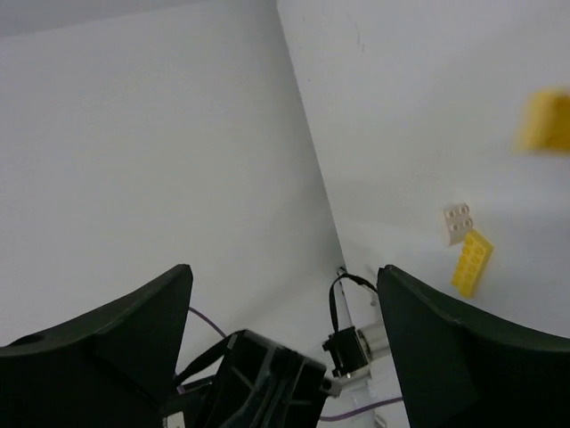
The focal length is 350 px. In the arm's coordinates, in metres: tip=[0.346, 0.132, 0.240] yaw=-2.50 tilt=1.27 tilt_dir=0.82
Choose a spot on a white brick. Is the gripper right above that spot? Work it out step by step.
White brick: at (458, 221)
Spot straight below the gripper: right of the image
Error right in the image ~ -0.077 m
Error up in the image ~ -0.206 m
Image right, in the arm's axes = (cos(yaw), sin(yaw)) = (cos(-2.50), sin(-2.50)) = (-0.801, -0.598)
Image up, in the arm's axes = (-sin(yaw), cos(yaw)) = (0.598, -0.801)
Move = error right * image right + error up * image up = -0.077 * (-0.801, -0.598) + (-0.206) * (0.598, -0.801) = (-0.062, 0.211) m
New position = tip + move = (0.346, 0.132) + (-0.062, 0.211) = (0.284, 0.343) m
Length of the move = sqrt((-0.062)**2 + 0.211**2) = 0.220 m
Lined up (within 0.02 m)? 0.220 >= 0.02, so no
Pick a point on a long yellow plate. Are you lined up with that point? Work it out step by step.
Long yellow plate: at (471, 261)
Spot straight below the gripper: right of the image
Error right in the image ~ -0.036 m
Error up in the image ~ -0.234 m
Image right, in the arm's axes = (cos(yaw), sin(yaw)) = (cos(-2.50), sin(-2.50)) = (-0.801, -0.598)
Image up, in the arm's axes = (-sin(yaw), cos(yaw)) = (0.598, -0.801)
Move = error right * image right + error up * image up = -0.036 * (-0.801, -0.598) + (-0.234) * (0.598, -0.801) = (-0.111, 0.209) m
New position = tip + move = (0.346, 0.132) + (-0.111, 0.209) = (0.235, 0.341) m
Length of the move = sqrt((-0.111)**2 + 0.209**2) = 0.237 m
Lined up (within 0.02 m)? 0.237 >= 0.02, so no
